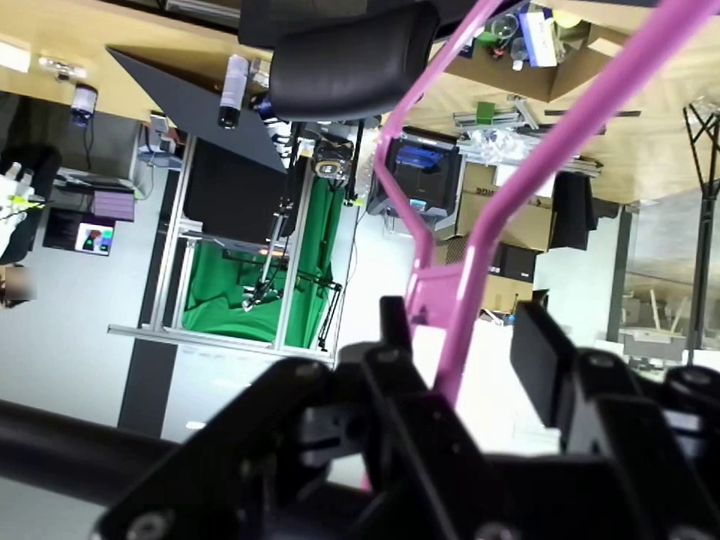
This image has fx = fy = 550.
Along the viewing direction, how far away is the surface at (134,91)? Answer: It's 1.724 m away.
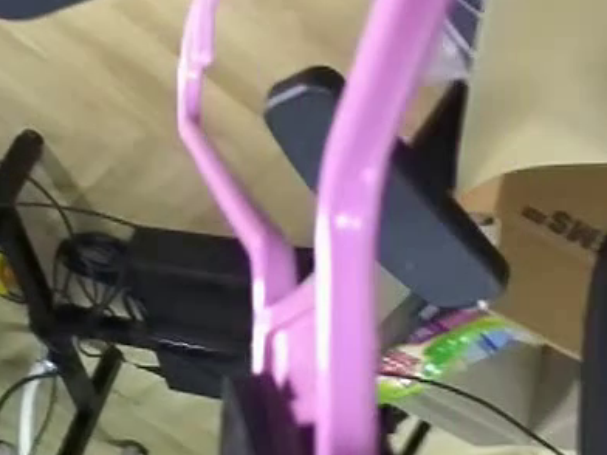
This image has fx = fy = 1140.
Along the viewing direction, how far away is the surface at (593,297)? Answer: It's 1.029 m away.
